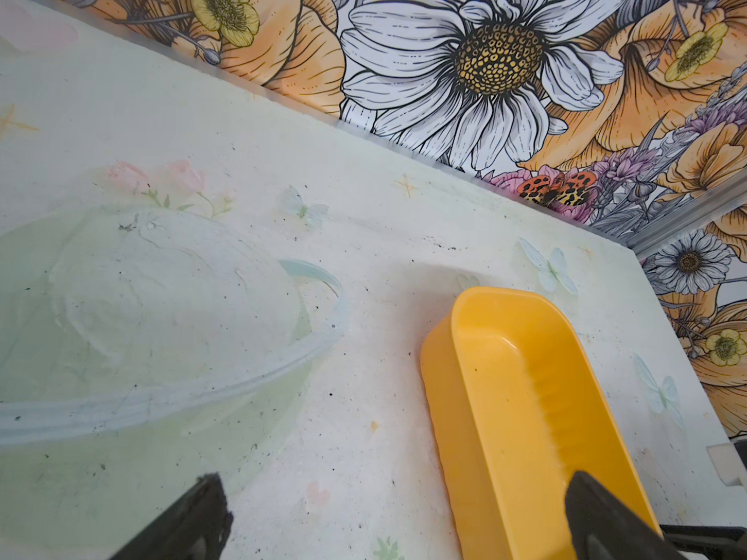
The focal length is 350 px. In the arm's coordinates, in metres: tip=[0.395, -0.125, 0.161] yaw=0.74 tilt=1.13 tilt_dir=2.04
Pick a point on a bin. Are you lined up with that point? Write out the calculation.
Bin: pixel (499, 417)
Where the gripper would land if lowered vertically: (268, 529)
Offset right in the image ≈ 0.196 m
Offset up in the image ≈ 0.087 m
Image right, in the arm's axes = (cos(yaw), sin(yaw)) = (cos(0.74), sin(0.74)) = (0.738, 0.674)
Image up, in the arm's axes = (-sin(yaw), cos(yaw)) = (-0.674, 0.738)
Move = offset right × image right + offset up × image up = 0.196 × (0.738, 0.674) + 0.087 × (-0.674, 0.738) = (0.086, 0.196) m
New position = tip + move = (0.395, -0.125) + (0.086, 0.196) = (0.481, 0.071) m
Distance to move = √(0.086² + 0.196²) = 0.214 m
Lined up (within 0.02 m)? 0.214 ≥ 0.02, so no
